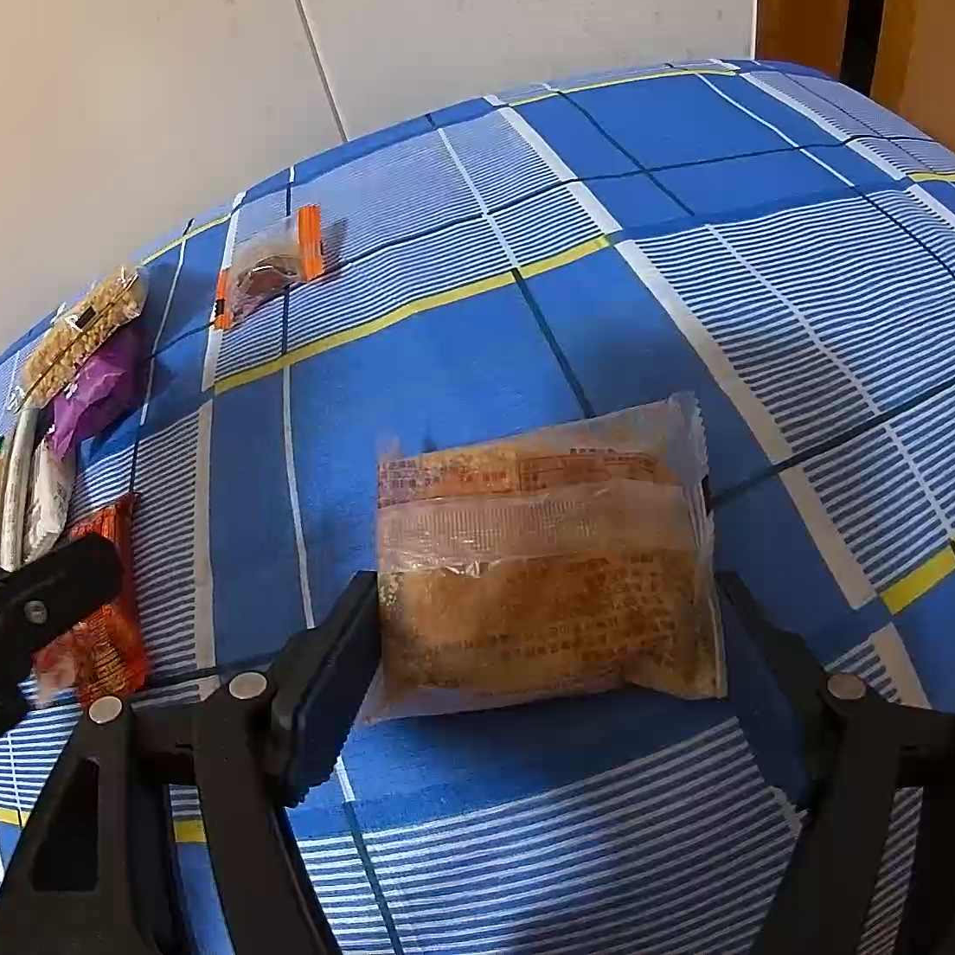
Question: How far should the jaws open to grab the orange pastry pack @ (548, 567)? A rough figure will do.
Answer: Approx. 3 inches.

